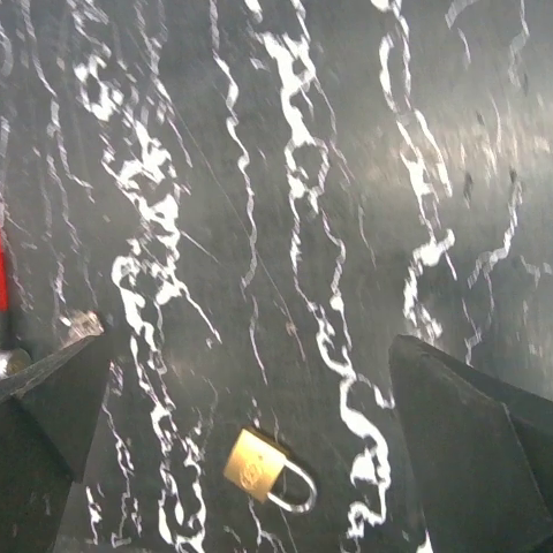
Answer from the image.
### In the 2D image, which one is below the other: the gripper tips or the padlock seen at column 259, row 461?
the padlock seen at column 259, row 461

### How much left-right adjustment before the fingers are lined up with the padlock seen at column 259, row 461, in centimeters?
1 centimeter right

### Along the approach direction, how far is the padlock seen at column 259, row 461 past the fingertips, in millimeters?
28 millimeters

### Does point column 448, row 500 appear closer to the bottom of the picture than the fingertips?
yes

